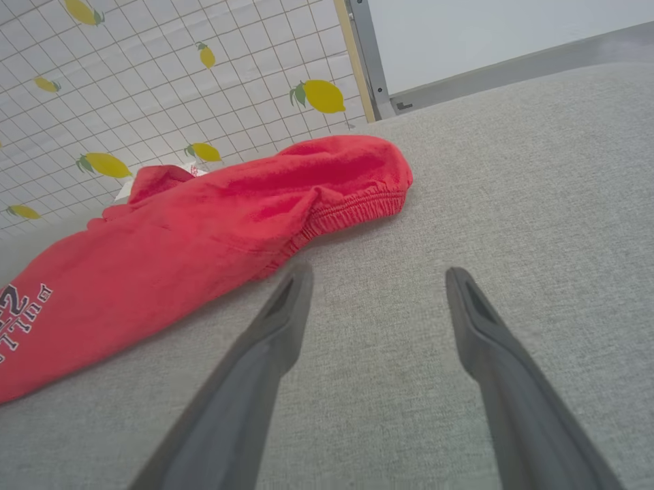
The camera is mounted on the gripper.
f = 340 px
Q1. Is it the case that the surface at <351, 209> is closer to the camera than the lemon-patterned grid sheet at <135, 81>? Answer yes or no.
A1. yes

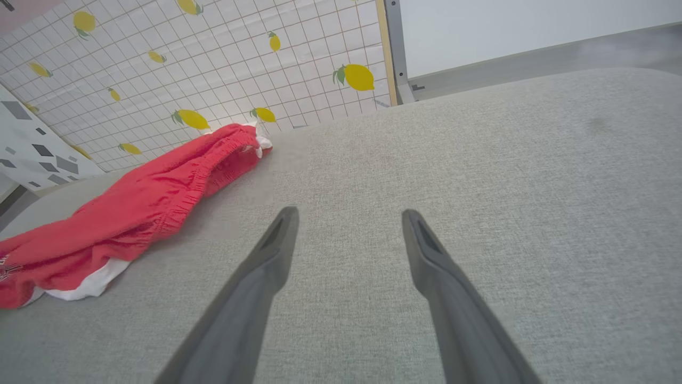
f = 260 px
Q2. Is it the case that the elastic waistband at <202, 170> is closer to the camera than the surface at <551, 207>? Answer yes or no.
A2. no

